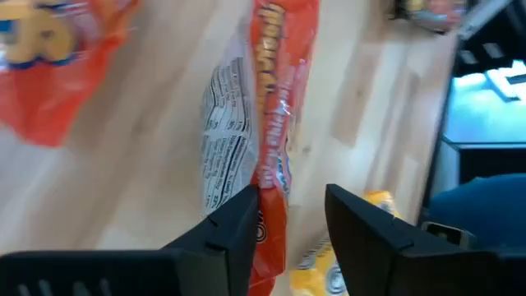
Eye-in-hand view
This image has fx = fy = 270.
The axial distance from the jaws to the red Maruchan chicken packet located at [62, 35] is 23mm.
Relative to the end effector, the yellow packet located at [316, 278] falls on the right.
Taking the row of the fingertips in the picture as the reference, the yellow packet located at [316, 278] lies below it.
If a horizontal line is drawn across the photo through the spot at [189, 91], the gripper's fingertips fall below it.
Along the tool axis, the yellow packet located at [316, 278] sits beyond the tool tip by 54mm.
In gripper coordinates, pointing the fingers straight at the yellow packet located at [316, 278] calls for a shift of 27mm to the right and 98mm down.
